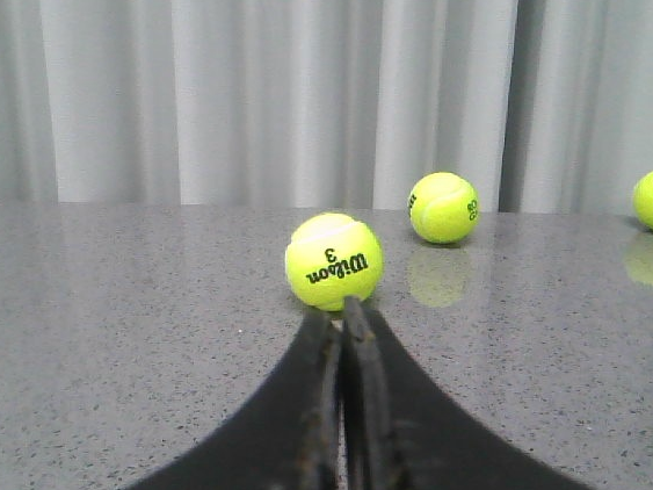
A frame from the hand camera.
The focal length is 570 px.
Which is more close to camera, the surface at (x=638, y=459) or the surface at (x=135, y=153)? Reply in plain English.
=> When the surface at (x=638, y=459) and the surface at (x=135, y=153) are compared by distance to the camera, the closer is the surface at (x=638, y=459).
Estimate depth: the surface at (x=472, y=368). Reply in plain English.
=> Relative to the camera, the surface at (x=472, y=368) sits at a depth of 33.4cm.
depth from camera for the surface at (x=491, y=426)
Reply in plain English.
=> The surface at (x=491, y=426) is at a depth of 28.2cm.
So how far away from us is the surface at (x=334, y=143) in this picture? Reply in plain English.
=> From the lens, the surface at (x=334, y=143) is about 67.1cm away.
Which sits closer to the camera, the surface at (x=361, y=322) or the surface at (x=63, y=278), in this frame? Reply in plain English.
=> Comparing how far the surface at (x=361, y=322) and the surface at (x=63, y=278) are from the camera, the nearer is the surface at (x=361, y=322).
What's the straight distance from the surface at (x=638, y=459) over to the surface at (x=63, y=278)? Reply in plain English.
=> Going straight from the surface at (x=638, y=459) to the surface at (x=63, y=278) covers 41.0cm.
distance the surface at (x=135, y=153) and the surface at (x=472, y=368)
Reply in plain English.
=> The surface at (x=472, y=368) lies at a distance from the surface at (x=135, y=153) of about 52.4cm.
